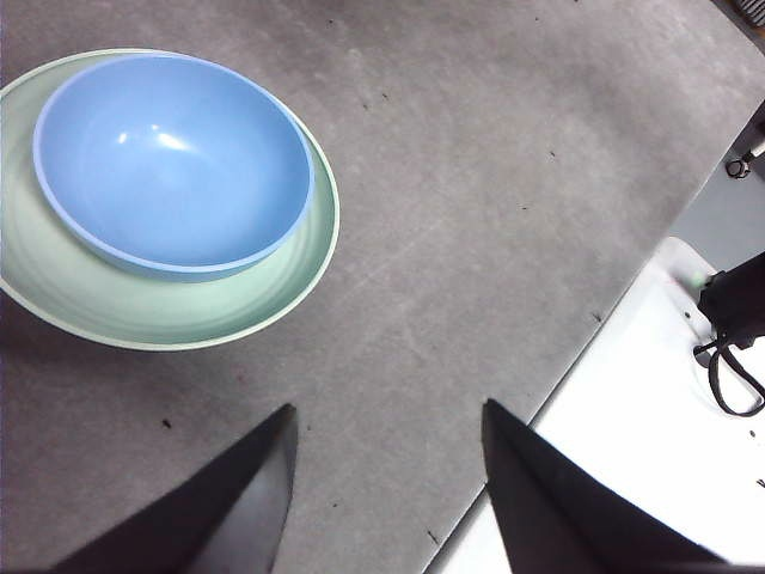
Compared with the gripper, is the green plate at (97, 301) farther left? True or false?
True
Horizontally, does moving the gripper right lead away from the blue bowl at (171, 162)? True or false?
True
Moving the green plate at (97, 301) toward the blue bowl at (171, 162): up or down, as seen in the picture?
Up
